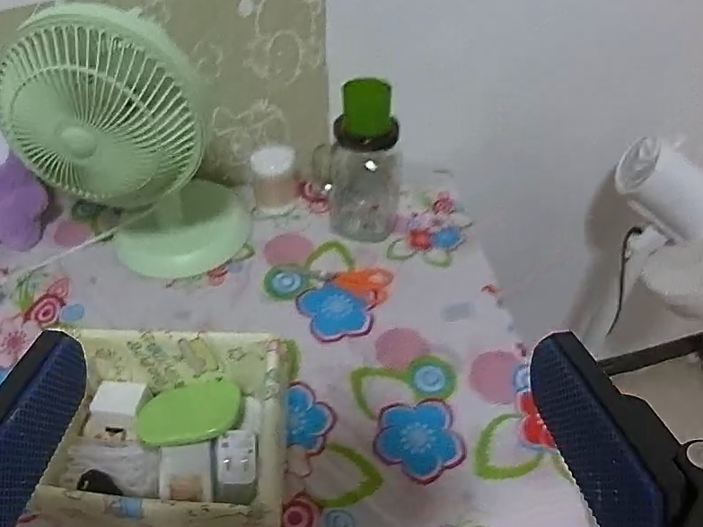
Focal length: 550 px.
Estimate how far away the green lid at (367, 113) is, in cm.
56.8
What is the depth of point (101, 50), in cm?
41.8
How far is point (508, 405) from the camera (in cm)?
45.3
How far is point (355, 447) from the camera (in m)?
0.433
